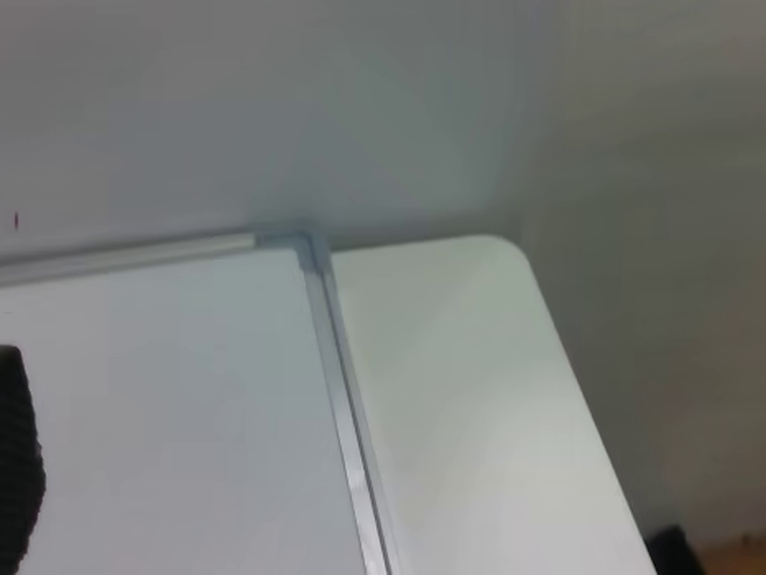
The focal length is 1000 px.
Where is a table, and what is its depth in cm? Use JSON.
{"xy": [457, 409], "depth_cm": 59.5}
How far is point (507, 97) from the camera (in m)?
0.634
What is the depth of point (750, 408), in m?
1.087
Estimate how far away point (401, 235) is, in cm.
70.9
